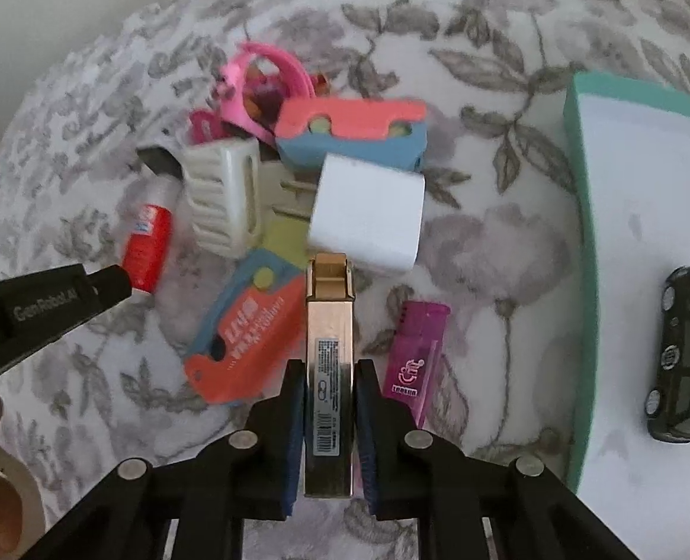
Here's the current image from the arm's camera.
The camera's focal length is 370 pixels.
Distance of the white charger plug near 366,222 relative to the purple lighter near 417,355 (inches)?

2.1in

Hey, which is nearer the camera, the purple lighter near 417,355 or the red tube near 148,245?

the purple lighter

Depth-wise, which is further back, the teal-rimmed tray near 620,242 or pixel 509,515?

the teal-rimmed tray near 620,242

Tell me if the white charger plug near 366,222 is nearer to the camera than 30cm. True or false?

true

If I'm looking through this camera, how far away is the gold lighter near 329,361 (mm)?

111mm

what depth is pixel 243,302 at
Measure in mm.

154mm

